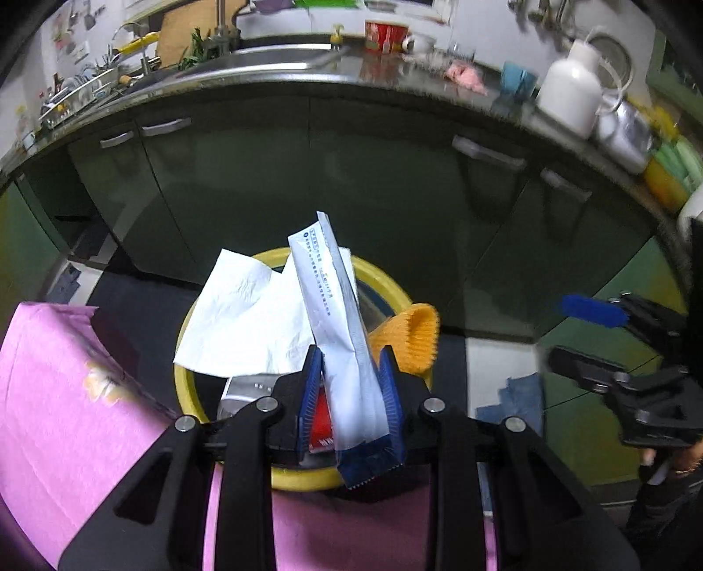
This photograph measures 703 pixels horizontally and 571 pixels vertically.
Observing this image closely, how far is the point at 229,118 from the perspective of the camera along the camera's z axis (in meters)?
0.385

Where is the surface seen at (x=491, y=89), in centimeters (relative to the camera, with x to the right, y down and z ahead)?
(31.2, -43.5, 41.3)

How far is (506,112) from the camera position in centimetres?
33.2

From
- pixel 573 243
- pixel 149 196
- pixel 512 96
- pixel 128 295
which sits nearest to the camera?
pixel 512 96

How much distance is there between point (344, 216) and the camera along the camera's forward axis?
0.566m

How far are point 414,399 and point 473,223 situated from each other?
0.530 meters

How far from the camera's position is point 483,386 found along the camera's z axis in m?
0.864

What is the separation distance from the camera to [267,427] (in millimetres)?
69

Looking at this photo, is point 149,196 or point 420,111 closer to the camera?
point 420,111

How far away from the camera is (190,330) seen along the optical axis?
219 millimetres

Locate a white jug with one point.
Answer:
(568,95)

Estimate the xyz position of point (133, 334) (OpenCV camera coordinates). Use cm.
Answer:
(-89.5, 19.3, 84.9)

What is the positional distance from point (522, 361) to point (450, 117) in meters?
0.989

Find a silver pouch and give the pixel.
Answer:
(246, 395)

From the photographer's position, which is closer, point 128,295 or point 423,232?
point 423,232

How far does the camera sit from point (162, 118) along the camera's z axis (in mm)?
371

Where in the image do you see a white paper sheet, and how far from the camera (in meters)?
[246, 321], 0.233 meters

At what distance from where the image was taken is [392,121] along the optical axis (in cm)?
37.1

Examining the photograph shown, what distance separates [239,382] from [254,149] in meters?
0.434

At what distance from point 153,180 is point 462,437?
762 mm

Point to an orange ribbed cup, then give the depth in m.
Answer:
(413, 337), 0.200 m
